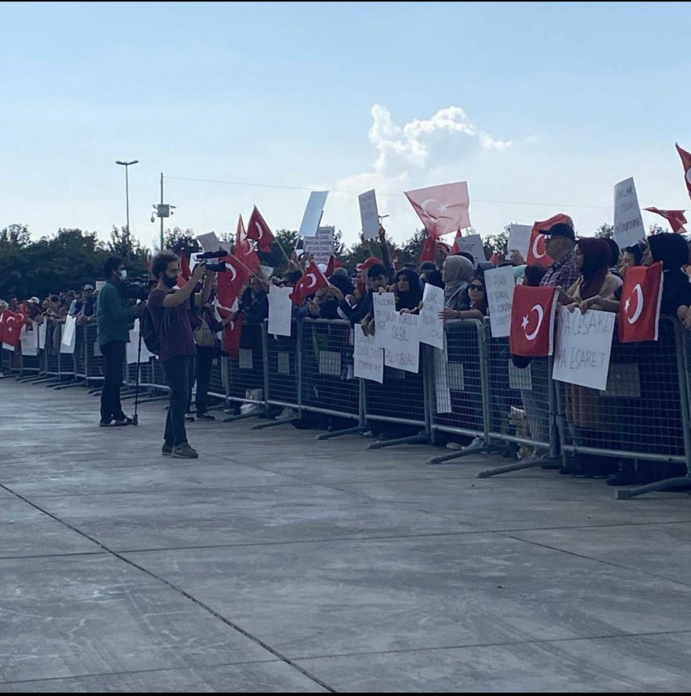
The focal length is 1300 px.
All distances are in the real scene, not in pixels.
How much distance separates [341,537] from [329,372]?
7129mm

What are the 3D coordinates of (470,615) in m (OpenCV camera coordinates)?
(0.54, 1.16, 5.64)

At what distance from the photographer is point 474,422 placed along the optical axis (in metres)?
12.1

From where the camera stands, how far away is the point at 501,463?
37.6 feet

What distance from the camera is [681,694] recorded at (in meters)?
4.50

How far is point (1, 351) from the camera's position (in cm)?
3266

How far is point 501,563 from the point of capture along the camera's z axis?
6.80m

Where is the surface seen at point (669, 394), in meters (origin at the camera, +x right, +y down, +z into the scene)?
(2.36, 0.34, 9.50)

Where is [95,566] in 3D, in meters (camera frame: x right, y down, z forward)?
(-1.30, 1.14, 6.78)

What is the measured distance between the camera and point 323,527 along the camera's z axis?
8.01 metres

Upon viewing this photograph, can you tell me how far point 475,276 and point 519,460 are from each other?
72.7 inches

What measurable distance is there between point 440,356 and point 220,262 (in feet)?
10.3

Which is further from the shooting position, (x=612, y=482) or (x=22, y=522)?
(x=612, y=482)

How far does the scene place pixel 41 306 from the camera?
3284cm

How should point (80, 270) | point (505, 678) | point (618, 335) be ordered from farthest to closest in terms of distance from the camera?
point (80, 270) > point (618, 335) > point (505, 678)

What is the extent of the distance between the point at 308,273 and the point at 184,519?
728 centimetres

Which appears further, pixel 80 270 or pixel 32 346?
pixel 80 270

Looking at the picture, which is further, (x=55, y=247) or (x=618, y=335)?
(x=55, y=247)

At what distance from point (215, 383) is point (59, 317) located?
10.4 metres

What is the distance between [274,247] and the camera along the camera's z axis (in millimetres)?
51719

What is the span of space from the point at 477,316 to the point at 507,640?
6926 mm

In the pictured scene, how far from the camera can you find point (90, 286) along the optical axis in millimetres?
26250

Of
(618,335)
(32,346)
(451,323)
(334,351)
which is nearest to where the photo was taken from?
(618,335)
